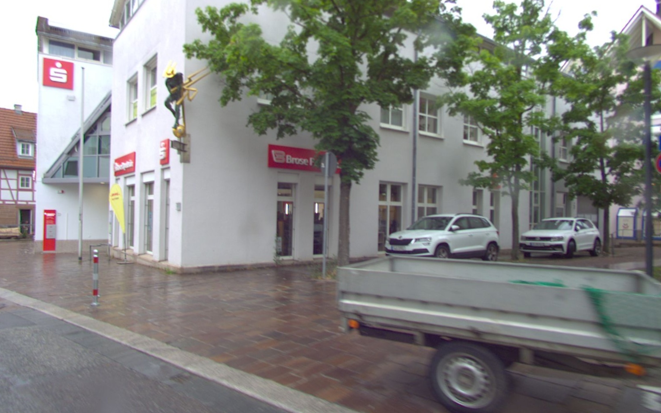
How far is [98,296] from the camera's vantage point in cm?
1940

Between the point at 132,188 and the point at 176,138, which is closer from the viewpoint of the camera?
the point at 176,138

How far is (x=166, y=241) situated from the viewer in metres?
12.1

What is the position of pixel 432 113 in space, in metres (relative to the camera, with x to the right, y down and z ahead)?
(4.37, -3.88, 18.92)

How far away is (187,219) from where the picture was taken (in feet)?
35.3

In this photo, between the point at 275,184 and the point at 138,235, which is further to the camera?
the point at 138,235

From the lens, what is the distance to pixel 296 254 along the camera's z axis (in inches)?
614

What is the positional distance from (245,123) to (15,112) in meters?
34.9

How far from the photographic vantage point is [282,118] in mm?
11156

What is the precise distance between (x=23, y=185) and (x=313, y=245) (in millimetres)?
34662

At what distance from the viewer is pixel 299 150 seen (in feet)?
42.9

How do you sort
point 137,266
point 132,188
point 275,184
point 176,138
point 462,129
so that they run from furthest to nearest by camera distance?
point 462,129 > point 132,188 > point 137,266 > point 275,184 > point 176,138

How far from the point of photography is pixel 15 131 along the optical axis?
113ft

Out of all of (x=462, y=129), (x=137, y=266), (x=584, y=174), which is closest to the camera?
(x=137, y=266)

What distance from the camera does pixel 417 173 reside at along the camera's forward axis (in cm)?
1656

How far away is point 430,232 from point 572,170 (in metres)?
12.5

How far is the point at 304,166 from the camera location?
43.0 ft

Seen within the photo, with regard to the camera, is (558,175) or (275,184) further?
(558,175)

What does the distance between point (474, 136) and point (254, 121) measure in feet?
38.4

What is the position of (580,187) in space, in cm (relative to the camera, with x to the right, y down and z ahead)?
(1295, -96, 2347)

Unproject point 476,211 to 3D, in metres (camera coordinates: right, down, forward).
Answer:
(6.46, 0.22, 19.63)

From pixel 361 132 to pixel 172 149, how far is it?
525cm

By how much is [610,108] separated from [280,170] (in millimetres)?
18506
